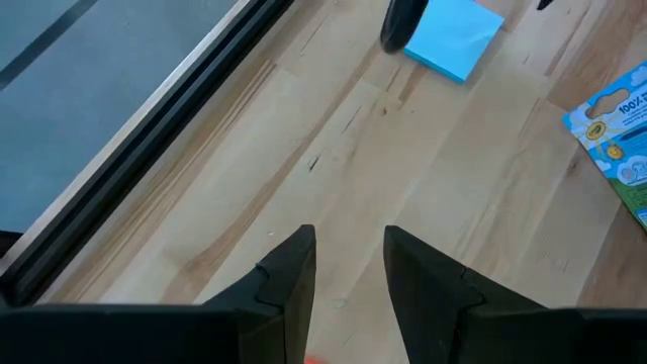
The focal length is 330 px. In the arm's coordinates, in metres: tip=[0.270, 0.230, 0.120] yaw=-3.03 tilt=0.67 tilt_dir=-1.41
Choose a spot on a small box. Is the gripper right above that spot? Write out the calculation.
Small box: at (610, 132)
Going straight down, the gripper lands at: (348, 271)
Error right in the picture ≈ 0.196 m
Error up in the picture ≈ 0.095 m
Picture right, in the arm's axes = (cos(yaw), sin(yaw)) = (cos(-3.03), sin(-3.03)) = (-0.994, -0.111)
Picture up, in the arm's axes = (-sin(yaw), cos(yaw)) = (0.111, -0.994)
Move = error right × picture right + error up × picture up = 0.196 × (-0.994, -0.111) + 0.095 × (0.111, -0.994) = (-0.184, -0.116) m
Target = tip + move = (0.270, 0.230) + (-0.184, -0.116) = (0.086, 0.114) m
Length of the move = √((-0.184)² + (-0.116)²) = 0.218 m
Lined up (within 0.02 m)? 0.218 ≥ 0.02, so no
